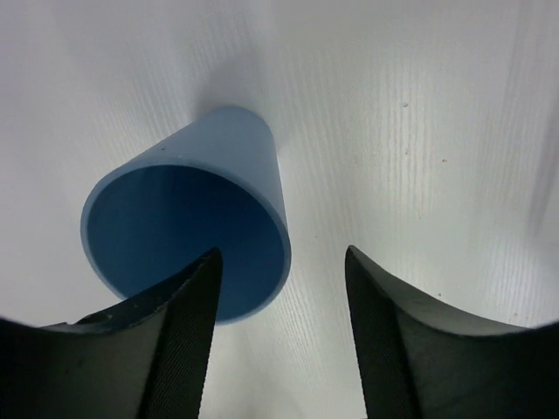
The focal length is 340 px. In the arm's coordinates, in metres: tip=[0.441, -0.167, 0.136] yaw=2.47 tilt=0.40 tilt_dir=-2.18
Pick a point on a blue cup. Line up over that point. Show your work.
Blue cup: pixel (203, 191)
Going straight down, the gripper lands at: (280, 253)
Error right in the picture ≈ -0.058 m
Error up in the picture ≈ -0.013 m (measured in the arm's xy plane; from this camera angle, the point appears above the landing spot)
Picture right, in the arm's axes = (cos(yaw), sin(yaw)) = (cos(2.47), sin(2.47)) = (-0.783, 0.622)
Picture up, in the arm's axes = (-sin(yaw), cos(yaw)) = (-0.622, -0.783)
Move = error right × picture right + error up × picture up = -0.058 × (-0.783, 0.622) + (-0.013) × (-0.622, -0.783) = (0.054, -0.026) m
Goal = tip + move = (0.441, -0.167) + (0.054, -0.026) = (0.495, -0.193) m
Length of the move = √(0.054² + (-0.026)²) = 0.060 m
Lined up before the move (within 0.02 m)? 0.060 ≥ 0.02, so no
